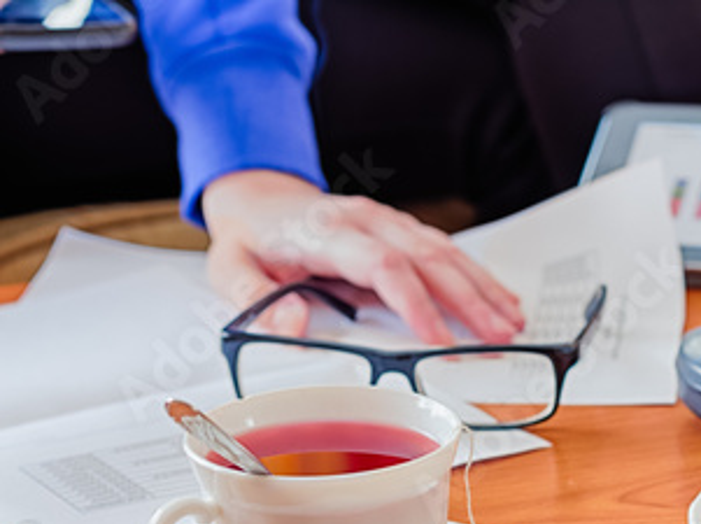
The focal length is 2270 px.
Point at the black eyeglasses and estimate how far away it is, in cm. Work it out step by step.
Position in the image: (427, 371)
Edges: (222, 348), (562, 380)
Size in the image = √((562 - 222)² + (380 - 348)²) = 342 px
Actual size ≈ 14.0 cm
Depth = focal length · actual size / size in the image = 2270 · 14.0 / 342 = 92.9 cm
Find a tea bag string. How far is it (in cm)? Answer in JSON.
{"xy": [469, 520], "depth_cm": 77.8}
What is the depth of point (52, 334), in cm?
97.7
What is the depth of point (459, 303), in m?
0.98
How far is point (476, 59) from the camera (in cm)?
145.1
